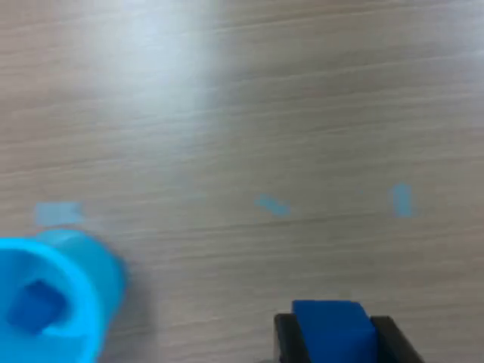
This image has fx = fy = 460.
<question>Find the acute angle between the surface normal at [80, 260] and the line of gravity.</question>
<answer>around 80°</answer>
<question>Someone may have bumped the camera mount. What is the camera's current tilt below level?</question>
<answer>around 83°</answer>
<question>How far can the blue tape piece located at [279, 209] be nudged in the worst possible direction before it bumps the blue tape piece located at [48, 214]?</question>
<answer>around 130 millimetres</answer>
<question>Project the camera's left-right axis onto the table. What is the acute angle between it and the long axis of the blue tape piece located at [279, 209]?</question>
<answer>around 29°</answer>
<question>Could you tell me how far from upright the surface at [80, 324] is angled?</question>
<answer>around 74°</answer>
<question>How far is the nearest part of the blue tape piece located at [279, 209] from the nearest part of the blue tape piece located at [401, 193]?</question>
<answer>around 74 millimetres</answer>
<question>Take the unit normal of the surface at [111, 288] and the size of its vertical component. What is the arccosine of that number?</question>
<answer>around 84°</answer>
